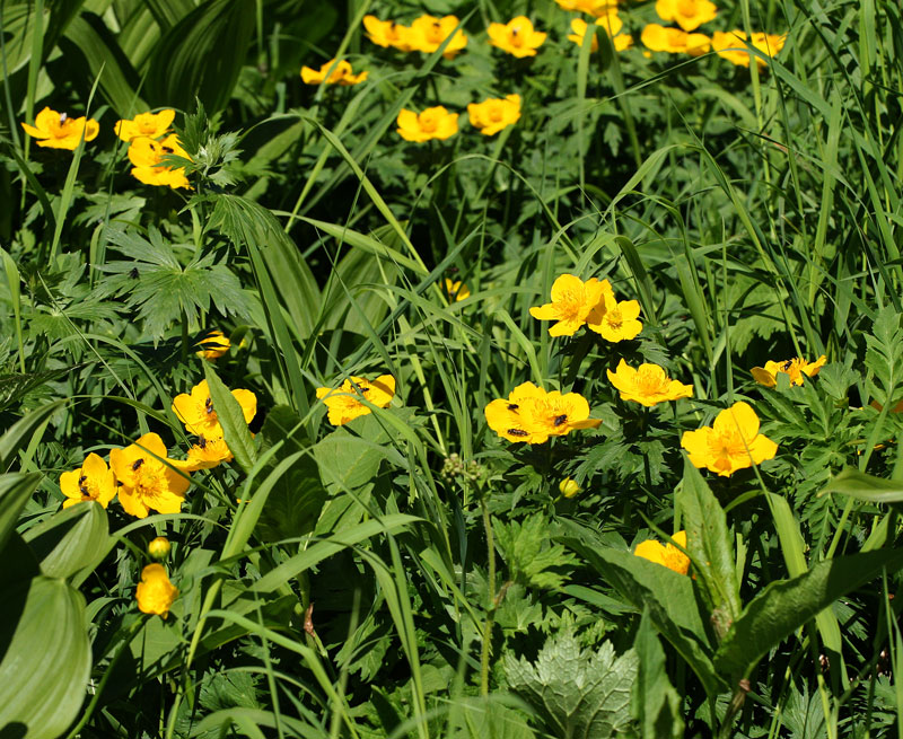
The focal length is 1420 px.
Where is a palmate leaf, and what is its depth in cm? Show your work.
Pixel: (169, 282)
Edges: (106, 264), (247, 308)
Span in pixels = √((247 − 106)² + (308 − 264)²) = 148 px
Real span ≈ 9.3 cm
Depth = focal length × real span ÷ span in pixels = 1420 × 9.3 ÷ 148 = 89.2 cm
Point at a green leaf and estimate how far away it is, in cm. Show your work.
Pixel: (709, 546)
Edges: (686, 460), (729, 625)
Span in pixels = √((729 − 686)² + (625 − 460)²) = 171 px
Real span ≈ 9.2 cm
Depth = focal length × real span ÷ span in pixels = 1420 × 9.2 ÷ 171 = 76.4 cm
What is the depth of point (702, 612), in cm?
77.8
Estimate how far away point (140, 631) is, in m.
0.788
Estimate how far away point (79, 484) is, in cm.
84.8
